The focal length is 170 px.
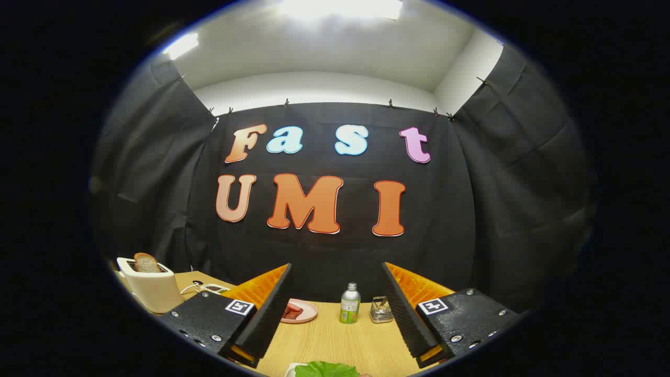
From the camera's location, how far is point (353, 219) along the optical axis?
0.812 metres

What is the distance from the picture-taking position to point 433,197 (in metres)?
0.828

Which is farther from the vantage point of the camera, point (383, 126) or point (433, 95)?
point (433, 95)

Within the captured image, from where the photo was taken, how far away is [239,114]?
3.745 ft

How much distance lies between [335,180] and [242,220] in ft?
1.915

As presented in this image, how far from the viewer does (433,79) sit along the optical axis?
1.399 meters

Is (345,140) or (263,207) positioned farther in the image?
(345,140)

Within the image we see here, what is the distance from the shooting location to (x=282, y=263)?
75.5 centimetres

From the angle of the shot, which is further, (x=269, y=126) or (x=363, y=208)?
(x=269, y=126)

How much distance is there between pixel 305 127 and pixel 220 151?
2.224 feet

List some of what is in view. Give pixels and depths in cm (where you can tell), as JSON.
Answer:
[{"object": "pink plate", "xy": [309, 312], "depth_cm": 47.9}, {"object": "white tray", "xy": [291, 370]}, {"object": "leafy greens", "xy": [325, 369]}, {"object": "wooden table", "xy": [335, 340]}, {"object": "little metal holder", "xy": [381, 310], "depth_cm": 42.2}, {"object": "cream toaster", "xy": [152, 288]}]

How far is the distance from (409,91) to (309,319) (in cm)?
231.3

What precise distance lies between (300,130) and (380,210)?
762 mm

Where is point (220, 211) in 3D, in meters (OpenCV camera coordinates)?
(-0.733, 0.116, 0.877)

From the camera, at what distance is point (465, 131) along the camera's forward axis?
31.33 inches

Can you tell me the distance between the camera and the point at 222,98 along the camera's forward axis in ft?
4.368

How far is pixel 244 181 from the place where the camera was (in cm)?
90.9

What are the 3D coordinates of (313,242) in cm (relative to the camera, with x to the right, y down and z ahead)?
(-12.1, 25.7, 78.1)
